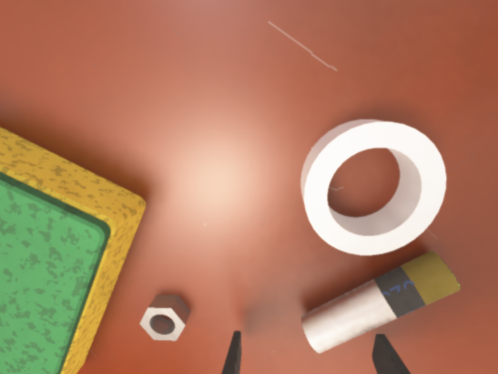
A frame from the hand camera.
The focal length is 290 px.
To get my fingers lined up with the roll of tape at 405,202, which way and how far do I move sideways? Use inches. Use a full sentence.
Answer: Measured sideways from the fingers, the position of the roll of tape is 1.3 inches to the right.
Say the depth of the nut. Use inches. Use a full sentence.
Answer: The distance between the lens and the nut is 5.7 inches.
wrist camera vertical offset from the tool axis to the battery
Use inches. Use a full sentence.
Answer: The up/down move of the end effector in its own frame that lines it up with the battery is 1.2 inches up.
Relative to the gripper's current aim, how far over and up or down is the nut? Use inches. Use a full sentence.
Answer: To aim the arm at the nut, jog it 2.8 inches to the left and 0.1 inches up.
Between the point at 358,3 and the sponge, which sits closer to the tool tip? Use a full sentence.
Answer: In the comparison of the point at 358,3 and the sponge, the gripper's nearest is the sponge.
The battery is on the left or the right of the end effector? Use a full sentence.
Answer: Relative to my fingers, the battery is on my right.
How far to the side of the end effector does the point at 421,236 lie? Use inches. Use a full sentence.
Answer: Compared with the fingertips, the point at 421,236 sits off to the side by 1.9 inches to the right.
